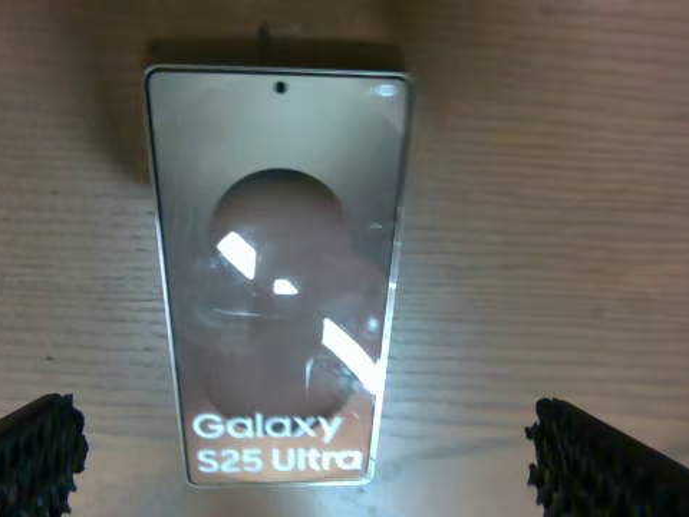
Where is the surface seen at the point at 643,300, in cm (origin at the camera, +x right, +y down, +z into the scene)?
(11.9, 1.7, 19.2)

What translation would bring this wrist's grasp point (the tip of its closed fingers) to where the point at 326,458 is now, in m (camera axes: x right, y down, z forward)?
(-0.001, 0.047, 0.092)

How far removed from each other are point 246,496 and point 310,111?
0.548ft

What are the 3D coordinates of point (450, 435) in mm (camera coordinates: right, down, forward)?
(46, 78, 207)

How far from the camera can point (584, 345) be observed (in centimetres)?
19.7

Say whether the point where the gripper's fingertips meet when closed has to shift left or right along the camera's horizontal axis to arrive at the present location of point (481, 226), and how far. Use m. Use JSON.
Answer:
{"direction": "right", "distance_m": 0.055}

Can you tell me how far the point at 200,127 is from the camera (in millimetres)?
132

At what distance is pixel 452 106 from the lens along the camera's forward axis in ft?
0.489

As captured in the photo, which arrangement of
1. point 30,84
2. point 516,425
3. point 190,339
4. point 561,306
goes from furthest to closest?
point 516,425 → point 561,306 → point 190,339 → point 30,84

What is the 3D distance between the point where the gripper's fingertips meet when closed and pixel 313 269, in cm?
6.7

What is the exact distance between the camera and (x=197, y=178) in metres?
0.138

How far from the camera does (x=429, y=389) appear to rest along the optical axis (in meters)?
0.194

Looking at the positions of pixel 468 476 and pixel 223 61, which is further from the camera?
pixel 468 476

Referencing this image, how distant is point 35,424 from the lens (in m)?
0.076

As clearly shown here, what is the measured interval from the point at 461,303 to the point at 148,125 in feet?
0.408

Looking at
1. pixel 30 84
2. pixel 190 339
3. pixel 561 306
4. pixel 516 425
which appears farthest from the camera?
pixel 516 425

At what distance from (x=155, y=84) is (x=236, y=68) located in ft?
0.074

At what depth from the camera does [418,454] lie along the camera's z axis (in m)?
0.208

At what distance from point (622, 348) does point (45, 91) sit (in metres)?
0.231

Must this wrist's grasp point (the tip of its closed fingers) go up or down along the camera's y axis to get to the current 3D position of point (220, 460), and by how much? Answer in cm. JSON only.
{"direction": "down", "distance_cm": 4.6}

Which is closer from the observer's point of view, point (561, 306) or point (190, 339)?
point (190, 339)

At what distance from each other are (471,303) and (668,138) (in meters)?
0.086

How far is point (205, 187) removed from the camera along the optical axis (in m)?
0.139

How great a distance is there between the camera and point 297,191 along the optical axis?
0.144 meters

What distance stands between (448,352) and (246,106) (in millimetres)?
120

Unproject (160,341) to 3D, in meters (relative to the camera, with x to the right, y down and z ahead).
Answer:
(-0.068, 0.030, 0.166)

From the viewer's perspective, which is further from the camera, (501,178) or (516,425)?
(516,425)
